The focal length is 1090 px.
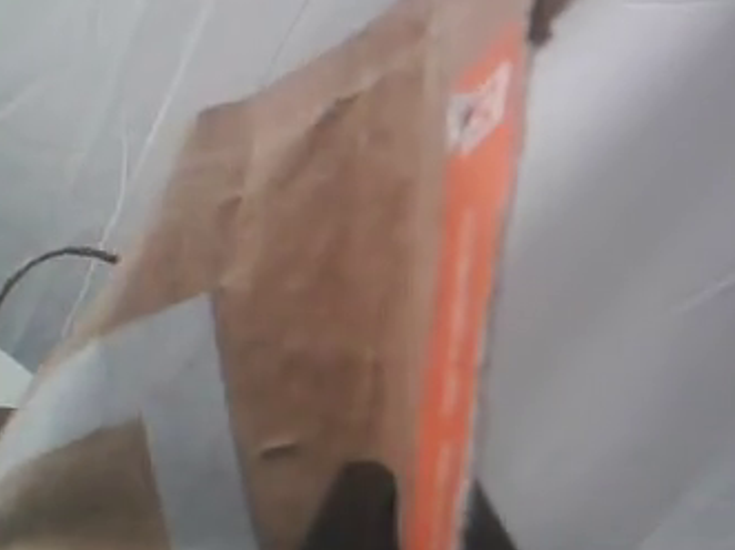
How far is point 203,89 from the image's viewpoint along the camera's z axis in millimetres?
774

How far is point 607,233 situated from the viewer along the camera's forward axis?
0.659m

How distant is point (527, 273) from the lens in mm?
696

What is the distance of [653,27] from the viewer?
597mm

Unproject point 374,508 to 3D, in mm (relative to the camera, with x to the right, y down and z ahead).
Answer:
(1, 22, 102)

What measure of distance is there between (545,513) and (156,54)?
42.4 cm

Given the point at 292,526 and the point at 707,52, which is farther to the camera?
the point at 707,52

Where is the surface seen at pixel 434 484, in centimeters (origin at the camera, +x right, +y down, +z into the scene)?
(0.6, 2.0, 10.5)

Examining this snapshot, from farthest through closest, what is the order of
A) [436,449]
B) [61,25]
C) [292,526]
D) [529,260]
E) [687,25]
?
1. [61,25]
2. [529,260]
3. [687,25]
4. [292,526]
5. [436,449]

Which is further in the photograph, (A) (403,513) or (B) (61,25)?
(B) (61,25)

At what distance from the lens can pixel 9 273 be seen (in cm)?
93.8

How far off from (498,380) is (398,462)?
2.075ft

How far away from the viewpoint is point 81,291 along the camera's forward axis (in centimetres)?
91.0

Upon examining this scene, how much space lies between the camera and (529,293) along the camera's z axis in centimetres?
70.0

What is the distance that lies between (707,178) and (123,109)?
0.430 metres

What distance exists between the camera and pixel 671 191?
630 mm

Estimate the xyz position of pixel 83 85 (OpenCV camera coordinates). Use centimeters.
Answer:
(-21.3, -14.3, 82.9)

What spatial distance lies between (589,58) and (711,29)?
2.78 inches

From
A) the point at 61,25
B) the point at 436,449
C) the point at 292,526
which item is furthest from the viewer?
the point at 61,25

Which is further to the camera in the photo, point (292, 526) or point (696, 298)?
point (696, 298)

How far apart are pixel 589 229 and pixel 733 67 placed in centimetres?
13.1

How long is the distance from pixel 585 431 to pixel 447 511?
639 millimetres

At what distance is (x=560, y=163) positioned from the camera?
25.83 inches
